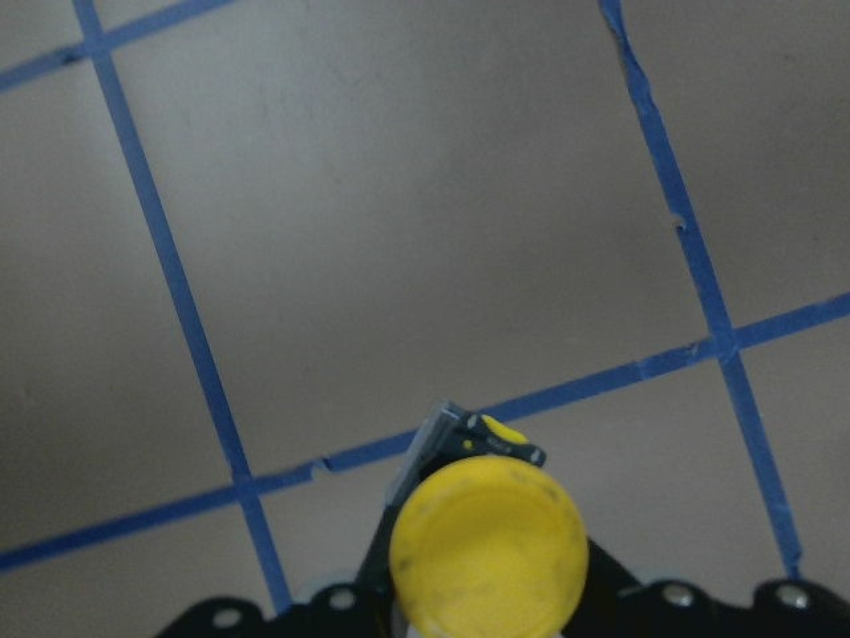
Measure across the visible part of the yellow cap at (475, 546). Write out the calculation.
Physical size ≈ 4.0 cm
Opposite edges: (391, 546), (587, 546)
Size in pixels = 587 − 391 = 196 px
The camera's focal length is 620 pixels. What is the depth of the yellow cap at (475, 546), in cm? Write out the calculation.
Depth = focal length × physical size ÷ size in pixels = 620 × 4.0 ÷ 196 = 12.7 cm
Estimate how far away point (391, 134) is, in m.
0.299
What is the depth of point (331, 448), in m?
0.306
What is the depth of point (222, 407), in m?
0.311
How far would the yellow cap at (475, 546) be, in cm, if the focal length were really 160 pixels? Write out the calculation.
Depth = focal length × physical size ÷ size in pixels = 160 × 4.0 ÷ 196 = 3.3 cm
